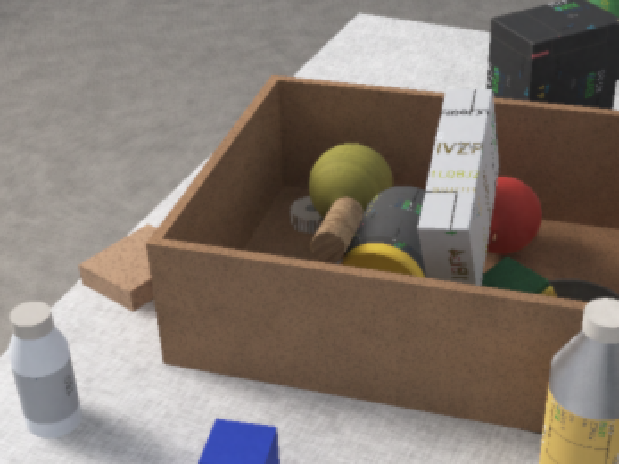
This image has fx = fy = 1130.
Not the pixel distance, the real one: how far is point (553, 406) from the box seen at (461, 188)? In cm, please. A rough figure will do. Number only. 20
Which sits further from the lens, the box seen at (461, 188) or point (477, 79)? point (477, 79)
In this picture, how far from the camera is point (553, 406)? In cm, please. A rough figure will do. Number only. 74
Depth-wise, point (380, 74) or point (459, 350): which comes first? point (459, 350)
